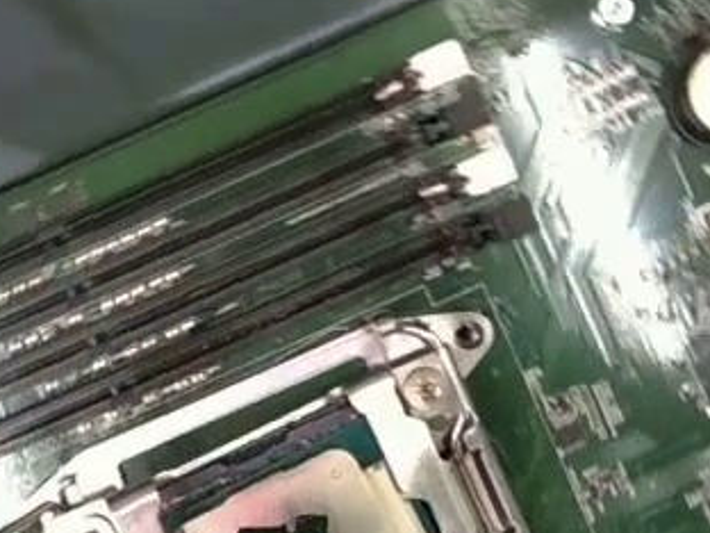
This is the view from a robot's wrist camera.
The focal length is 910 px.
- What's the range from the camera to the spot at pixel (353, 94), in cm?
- From where the picture was taken, the spot at pixel (353, 94) is about 17.4 cm away.
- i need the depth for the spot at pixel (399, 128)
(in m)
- The camera is separated from the spot at pixel (399, 128) by 0.174 m.
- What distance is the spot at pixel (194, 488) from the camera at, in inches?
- The camera is separated from the spot at pixel (194, 488) by 6.8 in.
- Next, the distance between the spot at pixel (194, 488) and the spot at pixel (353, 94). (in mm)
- The distance separating the spot at pixel (194, 488) and the spot at pixel (353, 94) is roughly 82 mm.
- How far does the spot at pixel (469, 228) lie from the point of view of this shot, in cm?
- The camera sees the spot at pixel (469, 228) at a depth of 17.1 cm.
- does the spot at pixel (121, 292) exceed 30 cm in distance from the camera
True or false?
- false
